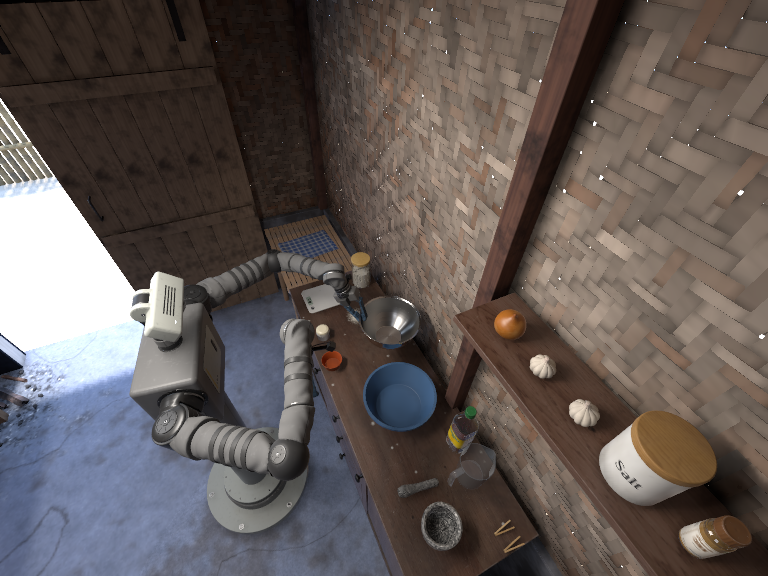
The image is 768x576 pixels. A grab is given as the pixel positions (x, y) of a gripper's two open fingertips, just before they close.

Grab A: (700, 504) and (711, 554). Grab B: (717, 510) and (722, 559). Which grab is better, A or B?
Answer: B

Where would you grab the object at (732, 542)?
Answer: [[703, 511], [738, 560]]

